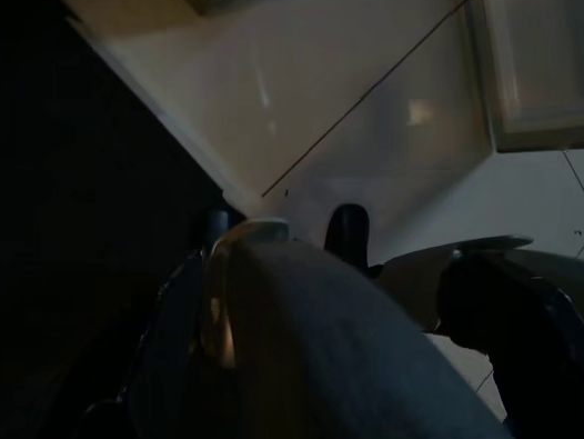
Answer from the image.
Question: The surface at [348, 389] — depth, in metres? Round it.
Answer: 0.11 metres.

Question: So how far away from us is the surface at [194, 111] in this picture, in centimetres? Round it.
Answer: 62 centimetres.

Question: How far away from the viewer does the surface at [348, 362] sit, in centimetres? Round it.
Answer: 12 centimetres.

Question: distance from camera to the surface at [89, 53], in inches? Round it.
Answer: 23 inches.

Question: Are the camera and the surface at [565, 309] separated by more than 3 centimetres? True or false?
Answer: True.

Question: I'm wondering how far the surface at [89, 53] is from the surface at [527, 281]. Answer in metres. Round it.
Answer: 0.61 metres.

